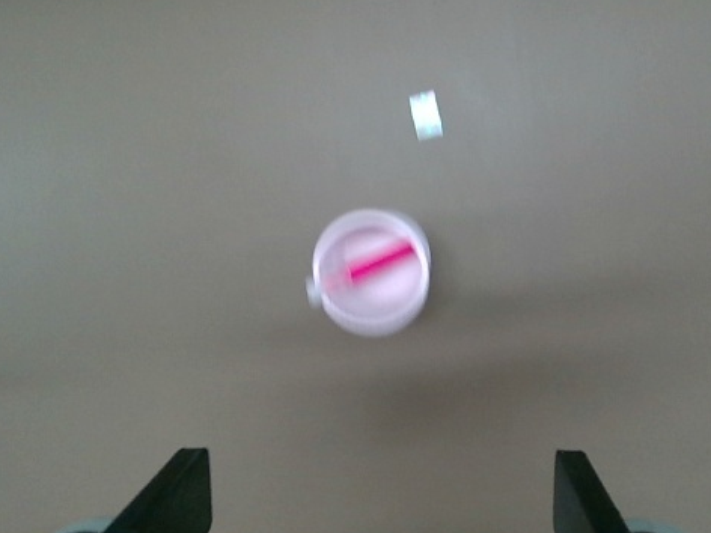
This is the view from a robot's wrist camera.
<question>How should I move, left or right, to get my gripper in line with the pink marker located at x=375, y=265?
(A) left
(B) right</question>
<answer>A</answer>
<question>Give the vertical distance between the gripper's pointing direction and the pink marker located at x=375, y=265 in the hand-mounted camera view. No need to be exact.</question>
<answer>10 mm up</answer>
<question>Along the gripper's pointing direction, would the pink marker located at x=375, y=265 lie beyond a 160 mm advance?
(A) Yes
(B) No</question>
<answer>A</answer>
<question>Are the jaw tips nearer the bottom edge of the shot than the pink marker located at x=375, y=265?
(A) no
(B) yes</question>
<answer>B</answer>
